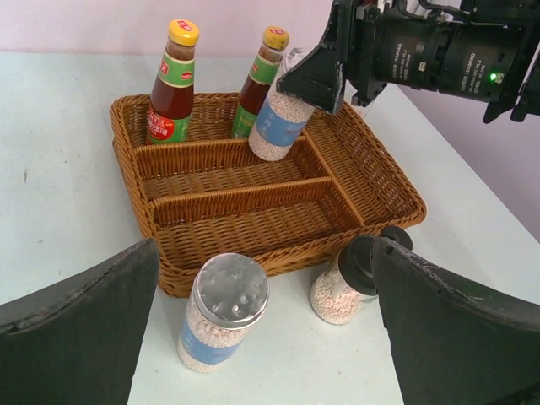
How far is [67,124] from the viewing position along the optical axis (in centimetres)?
51.5

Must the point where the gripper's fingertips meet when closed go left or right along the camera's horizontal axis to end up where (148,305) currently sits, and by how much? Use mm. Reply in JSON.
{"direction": "left", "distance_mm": 43}

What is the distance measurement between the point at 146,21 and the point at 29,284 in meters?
0.476

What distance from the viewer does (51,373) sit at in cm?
7.4

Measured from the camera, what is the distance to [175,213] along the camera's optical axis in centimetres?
43.1

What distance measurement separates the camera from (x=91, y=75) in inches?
23.33

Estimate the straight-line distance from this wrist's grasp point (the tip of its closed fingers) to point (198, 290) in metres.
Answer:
0.132

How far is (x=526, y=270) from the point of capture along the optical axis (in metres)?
0.610

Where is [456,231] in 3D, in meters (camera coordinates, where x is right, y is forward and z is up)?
(0.319, 0.617, -0.050)

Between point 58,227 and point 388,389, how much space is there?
0.424 metres

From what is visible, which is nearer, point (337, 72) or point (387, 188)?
point (337, 72)

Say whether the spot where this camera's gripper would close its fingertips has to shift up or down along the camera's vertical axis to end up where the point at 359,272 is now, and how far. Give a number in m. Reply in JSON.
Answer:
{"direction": "down", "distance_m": 0.053}

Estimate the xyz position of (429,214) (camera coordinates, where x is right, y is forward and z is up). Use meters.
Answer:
(0.273, 0.623, -0.021)

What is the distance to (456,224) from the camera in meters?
0.630

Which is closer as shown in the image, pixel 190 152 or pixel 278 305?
pixel 278 305

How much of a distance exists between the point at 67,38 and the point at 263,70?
0.368 meters

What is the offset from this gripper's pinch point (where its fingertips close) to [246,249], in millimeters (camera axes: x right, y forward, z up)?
(-27, 313, -41)

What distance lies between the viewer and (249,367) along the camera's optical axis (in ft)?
1.261

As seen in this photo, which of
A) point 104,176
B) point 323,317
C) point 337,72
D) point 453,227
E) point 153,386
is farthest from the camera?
point 453,227

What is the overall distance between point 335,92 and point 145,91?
393 millimetres

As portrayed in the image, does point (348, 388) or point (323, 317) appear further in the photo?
point (323, 317)

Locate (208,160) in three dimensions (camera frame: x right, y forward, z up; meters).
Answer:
(-0.086, 0.509, 0.059)

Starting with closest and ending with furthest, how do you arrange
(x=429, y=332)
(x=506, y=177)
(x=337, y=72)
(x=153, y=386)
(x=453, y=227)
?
(x=429, y=332), (x=337, y=72), (x=153, y=386), (x=453, y=227), (x=506, y=177)

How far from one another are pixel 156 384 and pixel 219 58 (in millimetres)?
606

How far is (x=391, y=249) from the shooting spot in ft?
0.416

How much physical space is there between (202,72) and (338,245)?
43.6cm

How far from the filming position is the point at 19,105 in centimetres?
51.1
